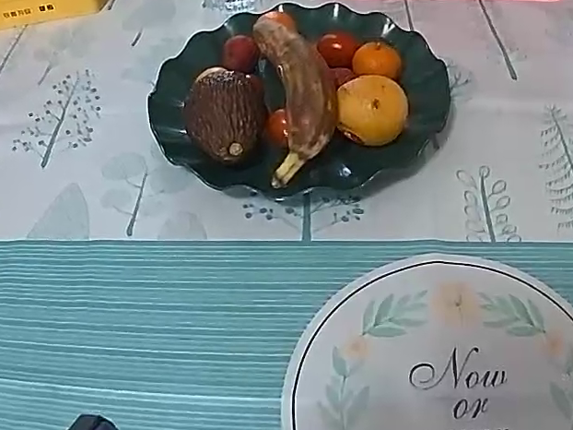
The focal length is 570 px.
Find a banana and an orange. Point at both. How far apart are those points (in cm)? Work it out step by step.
Banana: at (298, 62), depth ≈ 38.9 cm
Orange: at (368, 103), depth ≈ 38.8 cm
Offset in the image plane ≈ 6.0 cm
Depth offset = 38.9 − 38.8 = 0.1 cm
Distance = √(offset in the image plane² + depth offset²) = √(6.0² + 0.1²) = 6.0 cm
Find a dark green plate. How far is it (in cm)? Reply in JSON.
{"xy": [348, 166], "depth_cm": 41.1}
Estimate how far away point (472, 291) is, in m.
0.361
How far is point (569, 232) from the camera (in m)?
0.389
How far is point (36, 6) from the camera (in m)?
0.536
